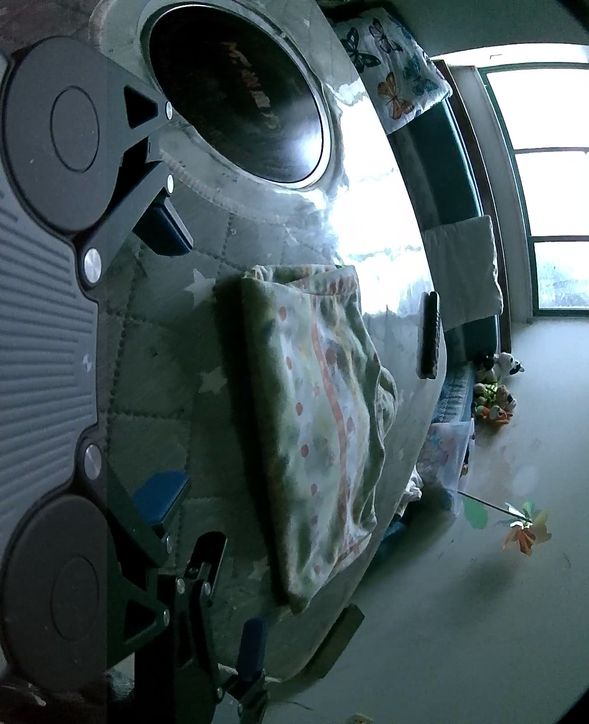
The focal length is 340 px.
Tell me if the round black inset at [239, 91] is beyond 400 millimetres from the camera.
no
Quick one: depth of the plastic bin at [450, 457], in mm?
approx. 1378 millimetres
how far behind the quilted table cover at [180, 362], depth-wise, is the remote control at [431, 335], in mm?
approx. 375 millimetres
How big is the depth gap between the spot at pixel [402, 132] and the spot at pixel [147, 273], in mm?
approx. 1183 millimetres
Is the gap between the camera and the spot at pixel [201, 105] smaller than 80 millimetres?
no
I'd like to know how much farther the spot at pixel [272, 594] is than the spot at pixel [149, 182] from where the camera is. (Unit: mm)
approx. 183 millimetres
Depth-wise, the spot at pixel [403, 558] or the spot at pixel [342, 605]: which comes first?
the spot at pixel [342, 605]
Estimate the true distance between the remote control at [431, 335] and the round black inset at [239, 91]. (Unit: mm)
approx. 508 millimetres
